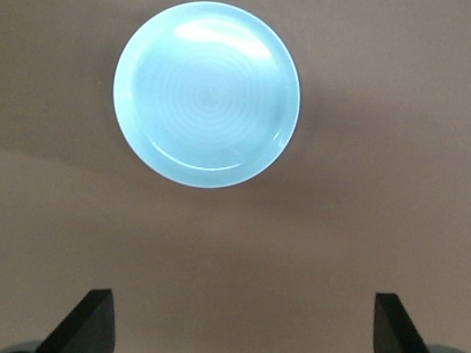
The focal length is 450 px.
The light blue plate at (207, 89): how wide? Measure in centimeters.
Around 18.7 centimeters, I'd say.
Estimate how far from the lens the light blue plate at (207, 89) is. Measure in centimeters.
Maybe 45.5 centimeters.
